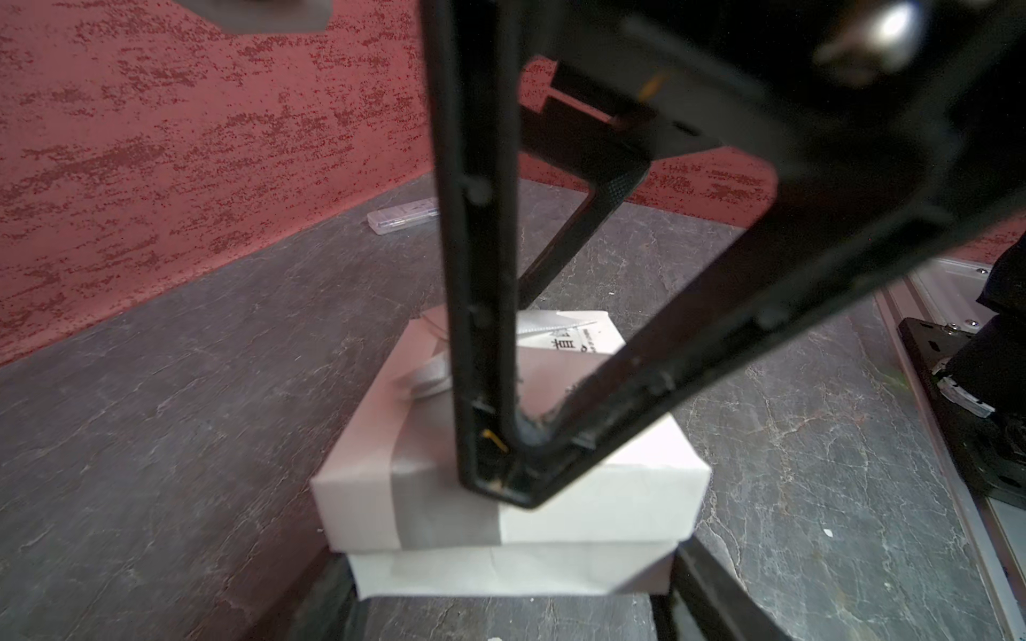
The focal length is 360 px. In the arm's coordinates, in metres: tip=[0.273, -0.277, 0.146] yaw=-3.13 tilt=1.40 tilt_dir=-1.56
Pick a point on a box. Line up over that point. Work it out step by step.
Box: at (425, 537)
Going straight down, the gripper lands at: (509, 522)
Gap right in the picture ≈ -0.016 m
Gap up in the picture ≈ -0.014 m
Picture right, in the arm's axes = (cos(yaw), sin(yaw)) = (cos(-3.13), sin(-3.13)) = (-1.000, -0.012)
Picture up, in the arm's axes = (-sin(yaw), cos(yaw)) = (0.012, -1.000)
Move = gap right × picture right + gap up × picture up = -0.016 × (-1.000, -0.012) + (-0.014) × (0.012, -1.000) = (0.016, 0.014) m
New position = tip + move = (0.273, -0.277) + (0.016, 0.014) = (0.289, -0.263) m
Length of the move = √(0.016² + 0.014²) = 0.021 m
Already lined up (within 0.02 m)? 0.021 ≥ 0.02, so no
